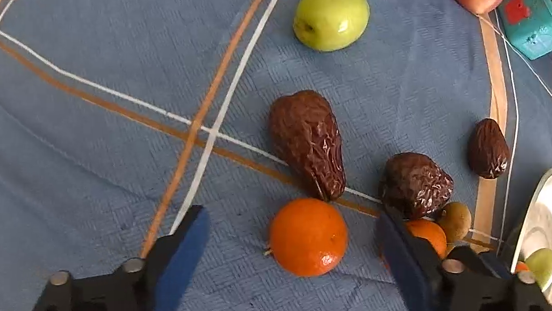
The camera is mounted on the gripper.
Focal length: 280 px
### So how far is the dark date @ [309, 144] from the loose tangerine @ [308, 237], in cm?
I get 4.0 cm.

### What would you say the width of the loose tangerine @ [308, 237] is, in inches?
I'd estimate 1.4 in.

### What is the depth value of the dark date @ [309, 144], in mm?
121 mm or so.

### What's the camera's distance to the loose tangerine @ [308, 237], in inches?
About 4.3 in from the camera.

